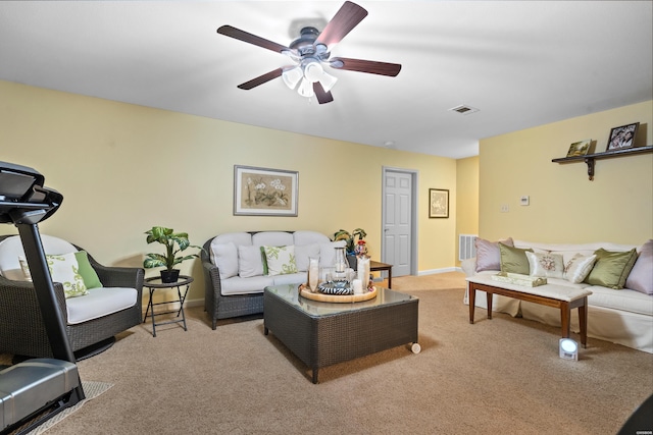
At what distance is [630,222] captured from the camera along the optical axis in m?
3.49

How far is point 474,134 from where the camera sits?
15.5 ft

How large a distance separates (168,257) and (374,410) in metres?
2.45

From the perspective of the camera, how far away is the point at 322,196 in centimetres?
492

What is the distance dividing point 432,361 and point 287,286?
1375 mm

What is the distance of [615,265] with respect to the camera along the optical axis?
3094 mm

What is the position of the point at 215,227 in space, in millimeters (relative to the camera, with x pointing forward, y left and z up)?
(4074, 1417, -131)

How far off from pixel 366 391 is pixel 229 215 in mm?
2861

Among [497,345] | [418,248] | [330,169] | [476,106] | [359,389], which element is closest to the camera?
[359,389]

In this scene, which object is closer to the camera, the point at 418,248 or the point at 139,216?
the point at 139,216

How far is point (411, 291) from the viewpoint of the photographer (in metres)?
4.80

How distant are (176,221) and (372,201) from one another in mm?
3110

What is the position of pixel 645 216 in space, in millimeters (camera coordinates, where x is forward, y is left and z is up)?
(3383, -3390, 11)

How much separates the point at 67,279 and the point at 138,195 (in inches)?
50.3

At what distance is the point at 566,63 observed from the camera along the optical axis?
258cm

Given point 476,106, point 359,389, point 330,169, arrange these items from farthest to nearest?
point 330,169
point 476,106
point 359,389

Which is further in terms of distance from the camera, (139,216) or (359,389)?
(139,216)

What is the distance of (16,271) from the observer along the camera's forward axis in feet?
8.22

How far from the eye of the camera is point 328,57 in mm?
2172

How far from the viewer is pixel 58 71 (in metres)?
2.76

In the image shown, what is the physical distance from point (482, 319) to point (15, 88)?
17.2 feet

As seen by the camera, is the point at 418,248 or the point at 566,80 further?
the point at 418,248

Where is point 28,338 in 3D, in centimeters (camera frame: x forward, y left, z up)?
(223, 210, -85)
